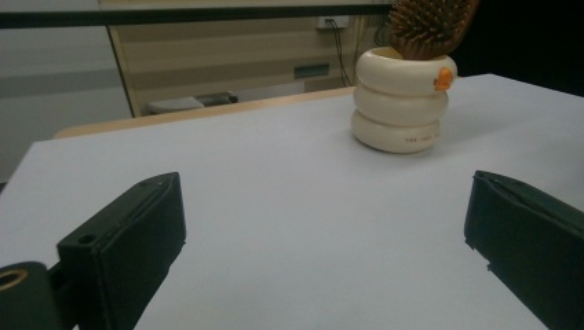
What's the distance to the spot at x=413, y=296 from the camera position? Around 0.180 metres.
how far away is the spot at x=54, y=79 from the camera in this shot Depth: 1.124 metres.
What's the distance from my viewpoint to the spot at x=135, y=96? Close to 1.301 metres.
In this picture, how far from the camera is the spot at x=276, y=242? Close to 0.218 metres.
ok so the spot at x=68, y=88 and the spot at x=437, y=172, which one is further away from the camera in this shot Looks like the spot at x=68, y=88.
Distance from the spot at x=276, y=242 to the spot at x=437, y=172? 0.184 metres
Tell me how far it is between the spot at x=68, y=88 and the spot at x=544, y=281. Around 1.471 metres.
